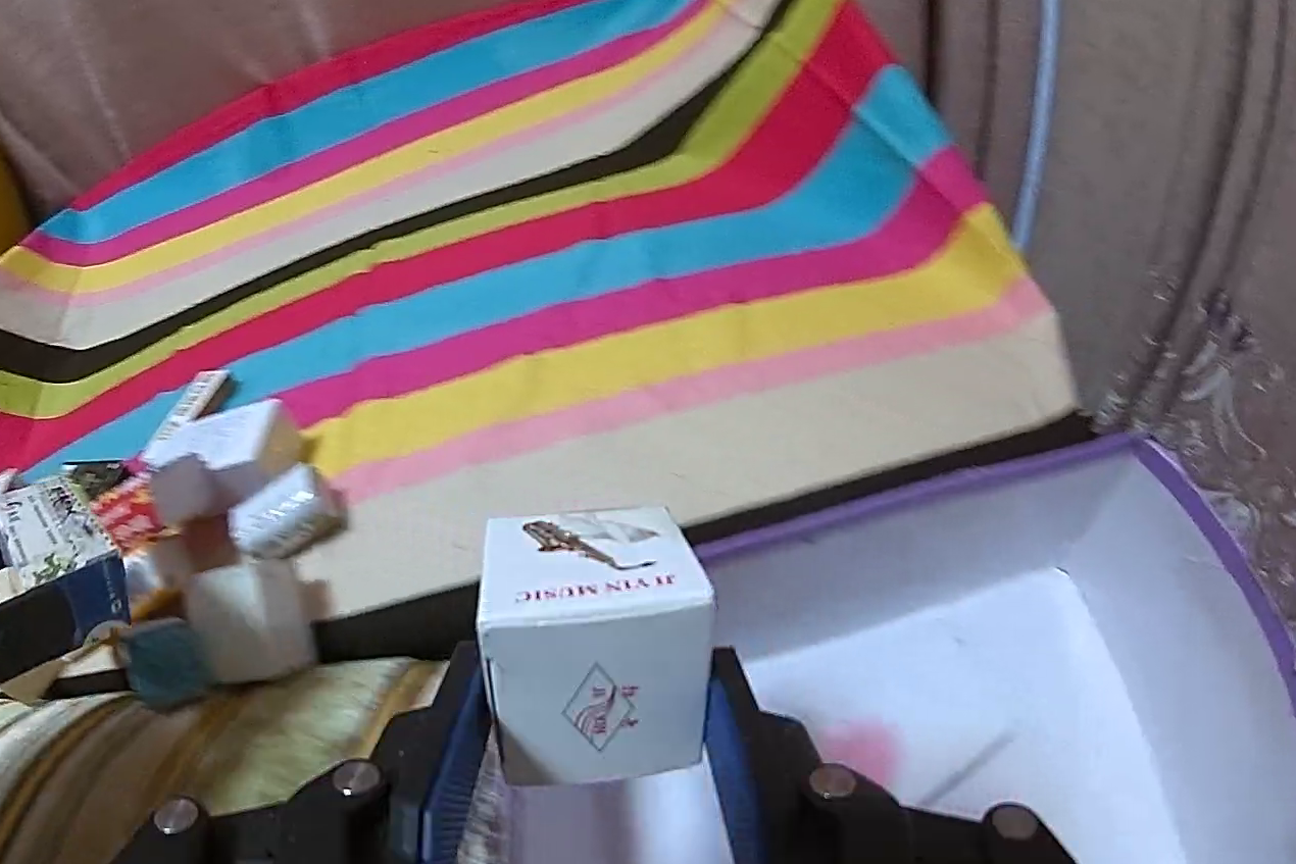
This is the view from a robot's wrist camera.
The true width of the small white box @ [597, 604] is 3.7 cm.
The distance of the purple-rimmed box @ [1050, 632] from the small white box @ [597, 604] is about 30.3 cm.
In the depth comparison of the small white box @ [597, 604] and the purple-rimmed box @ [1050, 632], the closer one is the small white box.
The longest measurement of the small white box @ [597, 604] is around 5.2 cm.
